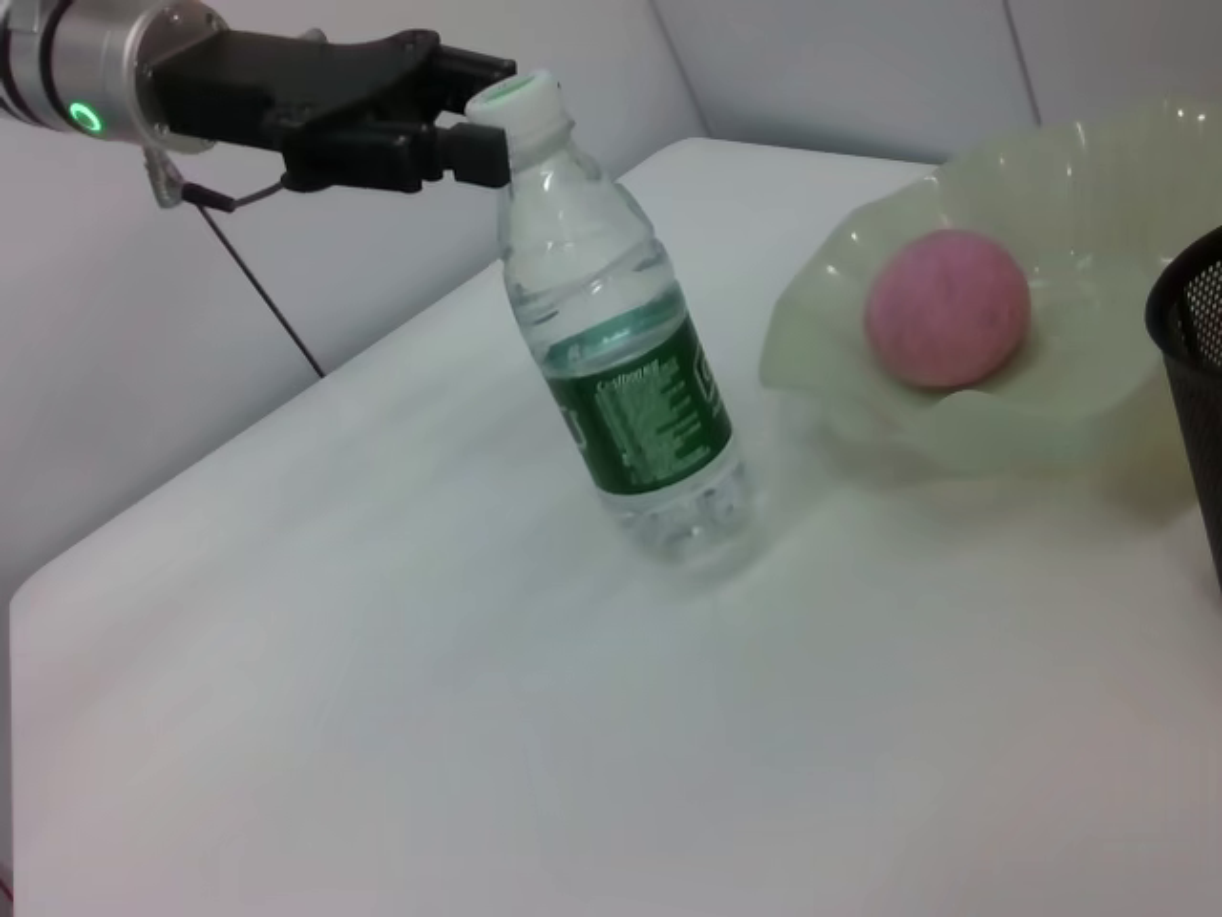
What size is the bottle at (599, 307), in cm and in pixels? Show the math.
True size ≈ 20.4 cm
Edge pixels: (509, 81), (699, 554)
Apparent size = √((699 − 509)² + (554 − 81)²) = 510 px
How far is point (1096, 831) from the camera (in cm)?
31.1
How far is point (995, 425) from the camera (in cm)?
38.4
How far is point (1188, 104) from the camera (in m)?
0.474
